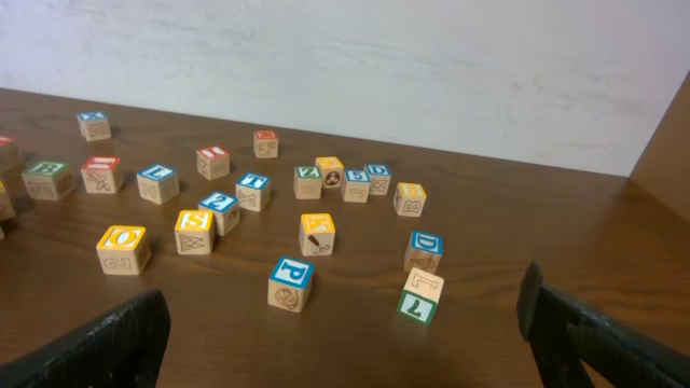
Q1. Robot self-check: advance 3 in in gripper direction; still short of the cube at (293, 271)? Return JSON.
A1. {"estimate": true}

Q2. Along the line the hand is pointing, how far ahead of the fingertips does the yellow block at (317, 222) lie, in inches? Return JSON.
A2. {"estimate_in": 9.0}

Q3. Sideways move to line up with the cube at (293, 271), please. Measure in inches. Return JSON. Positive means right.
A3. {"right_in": -1.6}

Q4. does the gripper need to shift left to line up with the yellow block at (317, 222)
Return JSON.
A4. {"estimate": true}

